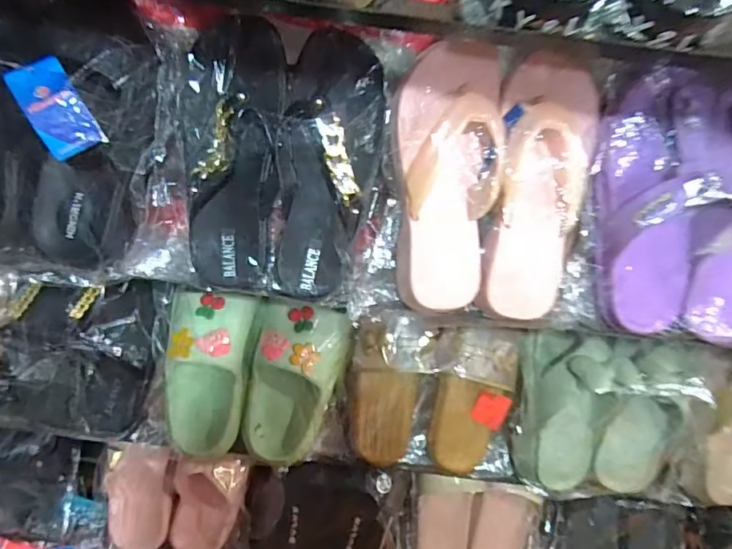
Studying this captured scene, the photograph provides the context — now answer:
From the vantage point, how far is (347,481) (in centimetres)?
70.4

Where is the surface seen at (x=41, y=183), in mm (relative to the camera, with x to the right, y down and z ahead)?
(-279, -78, 440)

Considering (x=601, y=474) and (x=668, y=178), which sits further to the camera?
(x=601, y=474)

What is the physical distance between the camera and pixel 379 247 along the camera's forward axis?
1.588 ft

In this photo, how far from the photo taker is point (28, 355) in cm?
59.7

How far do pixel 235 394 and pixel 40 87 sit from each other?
1.165 feet

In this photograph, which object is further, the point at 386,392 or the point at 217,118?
the point at 386,392

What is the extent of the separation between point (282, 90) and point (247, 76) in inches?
1.33

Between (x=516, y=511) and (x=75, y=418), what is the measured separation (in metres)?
0.612

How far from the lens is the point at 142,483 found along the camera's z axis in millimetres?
695

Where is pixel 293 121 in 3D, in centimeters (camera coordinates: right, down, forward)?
(-6.2, -13.1, 43.8)

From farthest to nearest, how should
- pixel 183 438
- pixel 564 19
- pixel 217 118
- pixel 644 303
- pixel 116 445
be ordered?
pixel 116 445, pixel 183 438, pixel 644 303, pixel 217 118, pixel 564 19

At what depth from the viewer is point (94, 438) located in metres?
0.621

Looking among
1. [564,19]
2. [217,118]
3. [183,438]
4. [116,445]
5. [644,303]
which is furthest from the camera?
[116,445]

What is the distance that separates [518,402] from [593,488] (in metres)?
0.143

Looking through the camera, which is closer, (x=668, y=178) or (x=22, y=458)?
(x=668, y=178)

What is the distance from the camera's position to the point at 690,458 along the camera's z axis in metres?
0.612

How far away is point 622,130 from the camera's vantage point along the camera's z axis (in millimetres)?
469

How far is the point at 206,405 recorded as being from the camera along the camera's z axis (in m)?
0.589

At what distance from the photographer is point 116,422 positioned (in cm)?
62.2

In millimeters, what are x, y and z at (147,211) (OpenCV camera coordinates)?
(-205, -59, 480)

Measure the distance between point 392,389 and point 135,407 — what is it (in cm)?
31.0

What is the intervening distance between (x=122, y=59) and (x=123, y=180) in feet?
0.324
